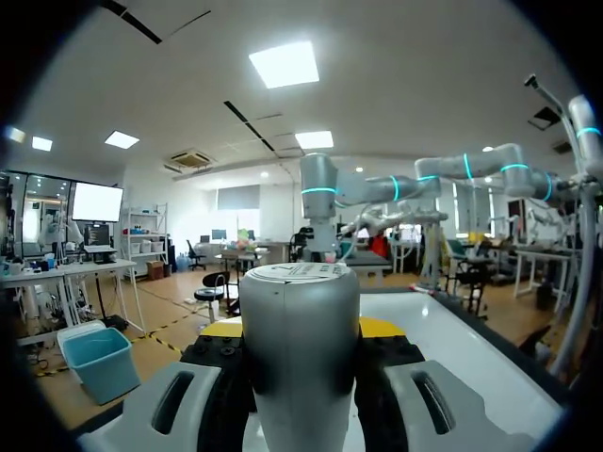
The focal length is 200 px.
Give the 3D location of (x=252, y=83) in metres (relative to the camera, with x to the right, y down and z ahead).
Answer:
(-0.597, -1.652, 1.684)

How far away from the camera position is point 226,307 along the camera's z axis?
7.831ft

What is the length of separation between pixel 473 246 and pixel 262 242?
5.241 m

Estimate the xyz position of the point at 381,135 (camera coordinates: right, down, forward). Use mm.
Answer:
(1277, -1673, 2944)

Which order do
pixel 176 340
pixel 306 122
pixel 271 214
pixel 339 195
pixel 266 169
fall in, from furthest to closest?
1. pixel 271 214
2. pixel 266 169
3. pixel 306 122
4. pixel 176 340
5. pixel 339 195

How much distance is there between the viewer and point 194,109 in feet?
6.405

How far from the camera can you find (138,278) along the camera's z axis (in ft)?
10.236

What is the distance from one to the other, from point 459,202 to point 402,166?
186.2 centimetres

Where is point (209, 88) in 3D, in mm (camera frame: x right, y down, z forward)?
(-1096, -1638, 1626)

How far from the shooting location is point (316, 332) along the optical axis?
6.7 cm

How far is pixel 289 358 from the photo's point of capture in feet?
0.216

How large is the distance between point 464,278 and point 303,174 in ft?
8.163

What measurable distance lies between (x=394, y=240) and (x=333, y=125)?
2979mm

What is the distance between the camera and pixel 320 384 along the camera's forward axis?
6.6 centimetres

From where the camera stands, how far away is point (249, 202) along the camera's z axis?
530.1 cm

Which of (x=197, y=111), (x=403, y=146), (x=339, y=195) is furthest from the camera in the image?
(x=403, y=146)

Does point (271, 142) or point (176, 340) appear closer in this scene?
point (176, 340)

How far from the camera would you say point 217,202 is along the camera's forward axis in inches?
212.77

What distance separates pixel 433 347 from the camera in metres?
0.300

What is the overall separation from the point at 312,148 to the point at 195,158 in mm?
2446

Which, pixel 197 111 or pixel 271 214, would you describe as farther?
pixel 271 214

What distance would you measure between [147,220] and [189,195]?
1630 millimetres

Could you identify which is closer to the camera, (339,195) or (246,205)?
(339,195)
